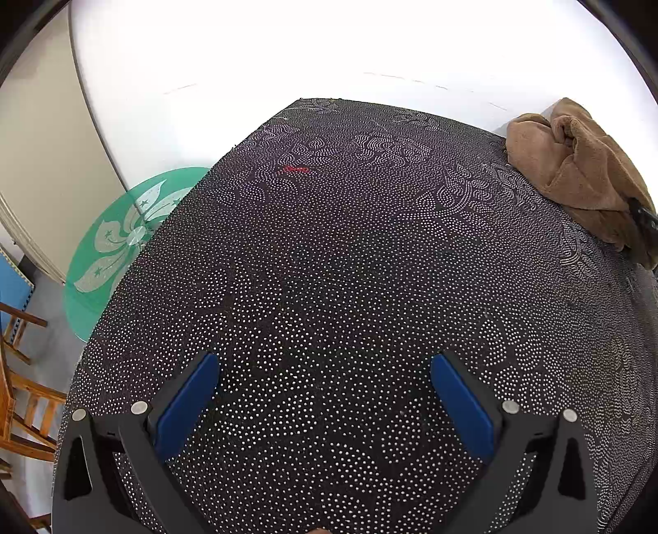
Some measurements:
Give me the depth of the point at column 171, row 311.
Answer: 11.8 cm
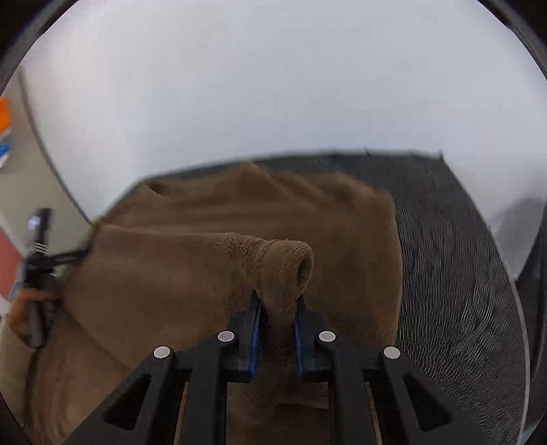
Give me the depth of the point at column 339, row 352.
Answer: 7.0 cm
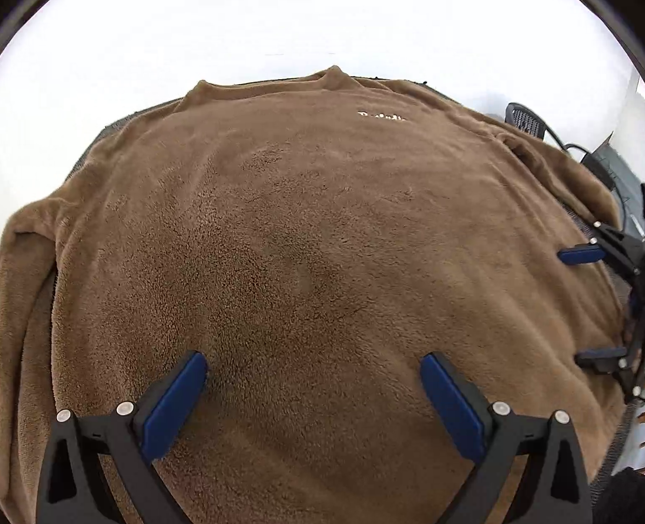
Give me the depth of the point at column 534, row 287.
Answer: 14.2 cm
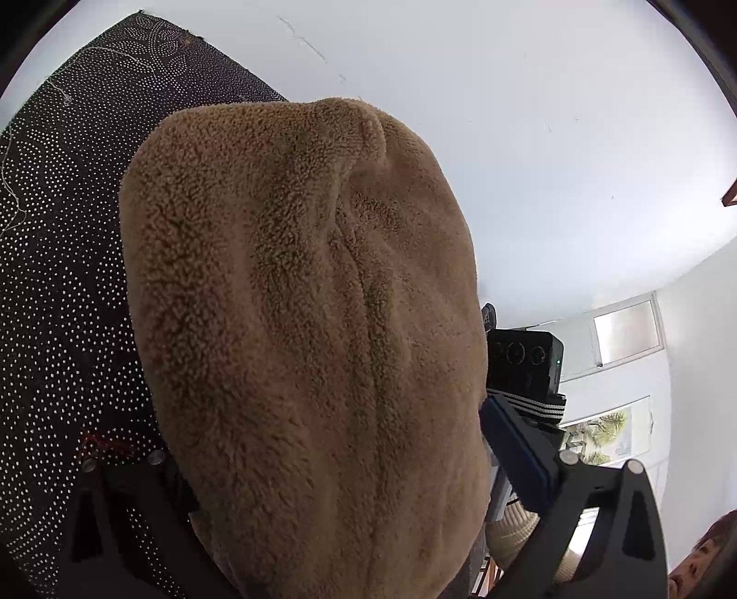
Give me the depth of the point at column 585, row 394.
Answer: 251.1 cm
